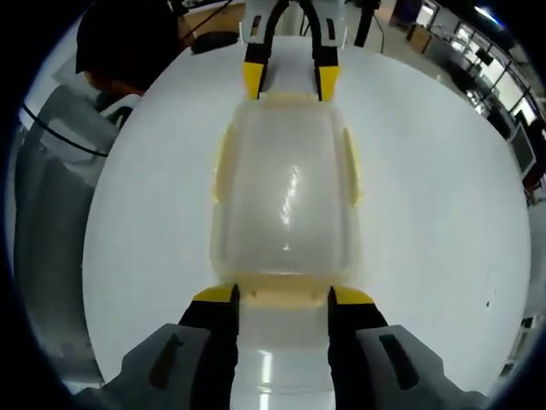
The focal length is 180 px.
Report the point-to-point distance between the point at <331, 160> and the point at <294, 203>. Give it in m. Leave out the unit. 0.052
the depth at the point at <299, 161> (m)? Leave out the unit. 0.149
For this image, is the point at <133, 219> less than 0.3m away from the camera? yes
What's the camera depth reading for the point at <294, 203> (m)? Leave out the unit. 0.138
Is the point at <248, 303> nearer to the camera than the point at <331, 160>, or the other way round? point at <248, 303>
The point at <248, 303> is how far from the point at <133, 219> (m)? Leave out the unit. 0.136
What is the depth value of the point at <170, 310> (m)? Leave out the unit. 0.113
